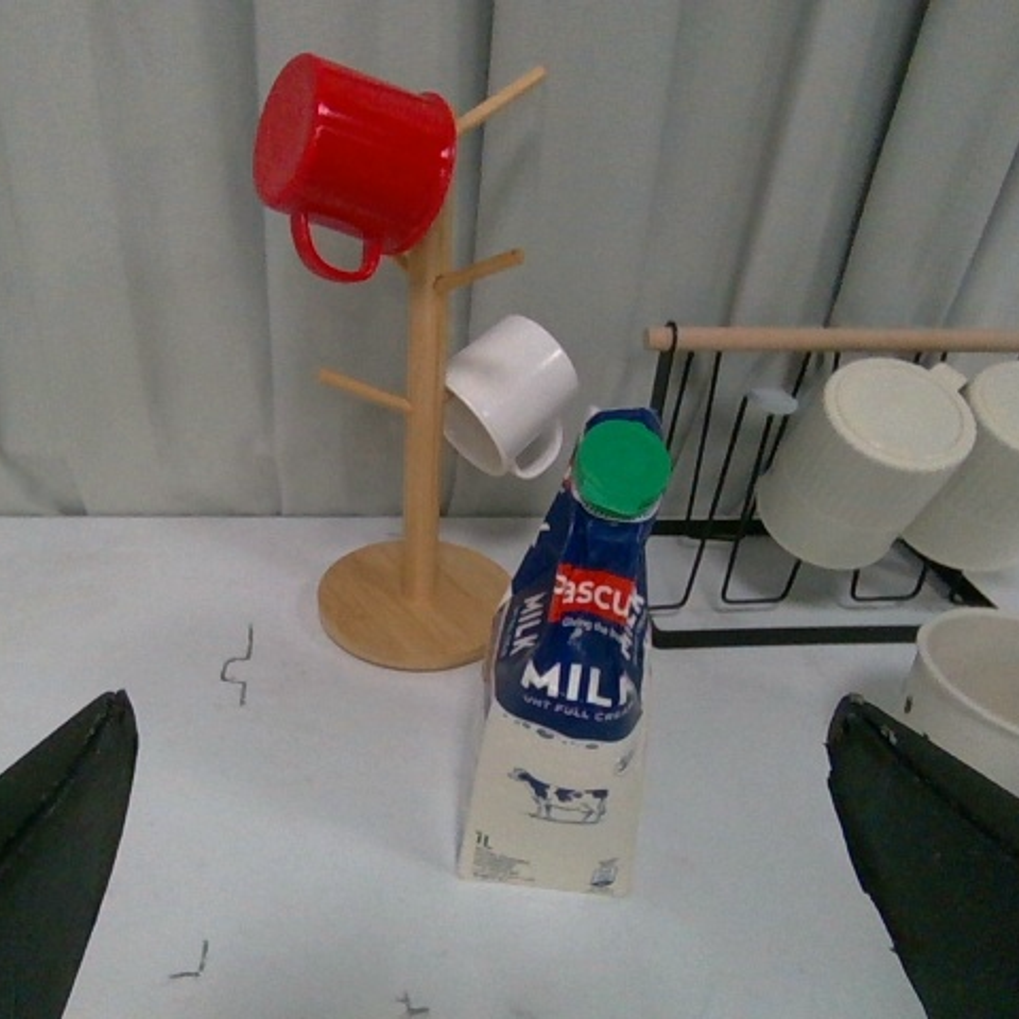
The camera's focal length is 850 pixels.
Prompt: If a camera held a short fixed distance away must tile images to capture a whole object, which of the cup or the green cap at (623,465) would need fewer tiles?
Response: the green cap

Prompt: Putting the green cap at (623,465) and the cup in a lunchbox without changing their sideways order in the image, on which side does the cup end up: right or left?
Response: left

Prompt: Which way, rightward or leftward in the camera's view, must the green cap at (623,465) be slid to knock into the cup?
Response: leftward

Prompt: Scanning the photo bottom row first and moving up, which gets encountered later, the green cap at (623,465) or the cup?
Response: the cup

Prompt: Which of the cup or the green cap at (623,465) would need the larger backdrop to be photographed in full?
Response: the cup

